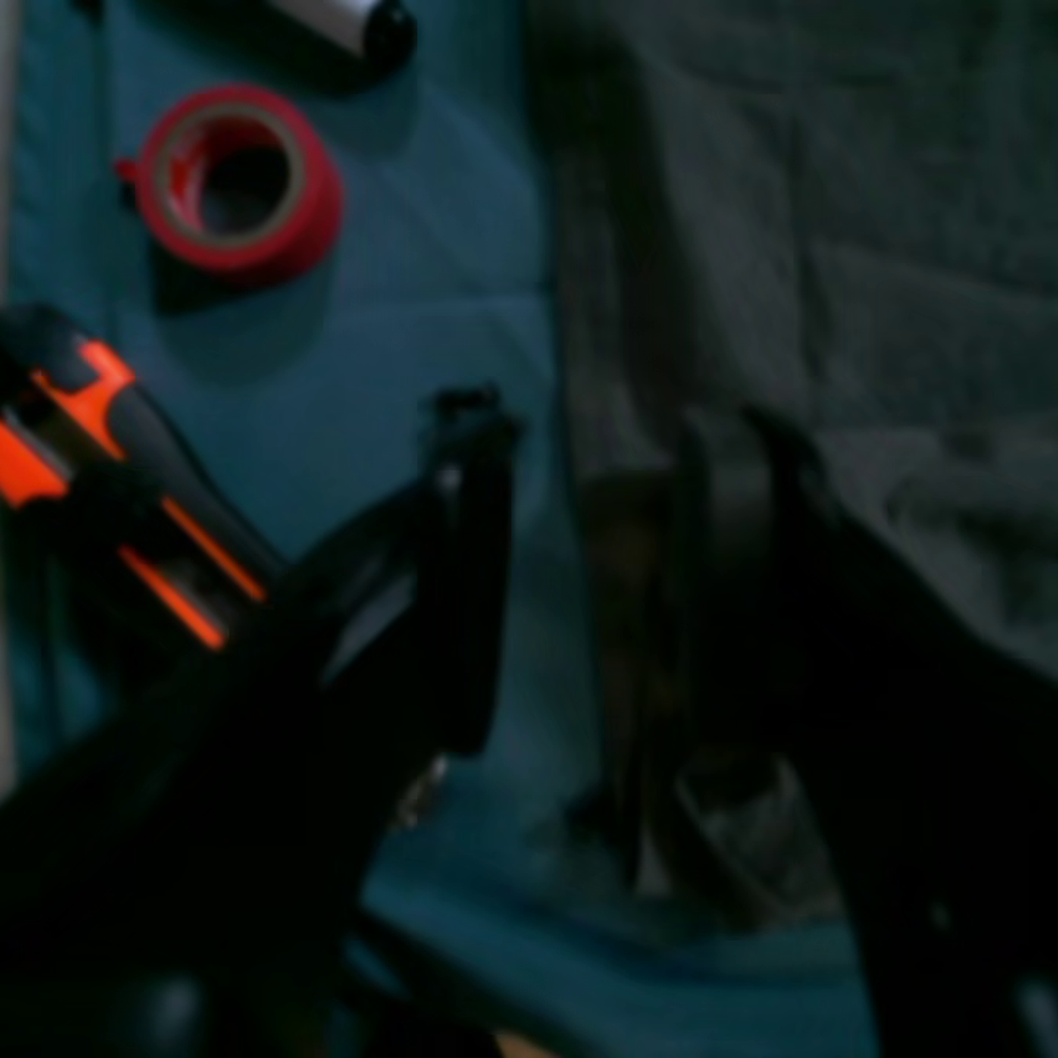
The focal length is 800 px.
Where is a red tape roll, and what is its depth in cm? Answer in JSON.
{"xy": [229, 127], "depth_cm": 20.1}
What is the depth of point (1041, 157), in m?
0.204
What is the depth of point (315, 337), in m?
0.210
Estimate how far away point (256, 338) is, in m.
0.211
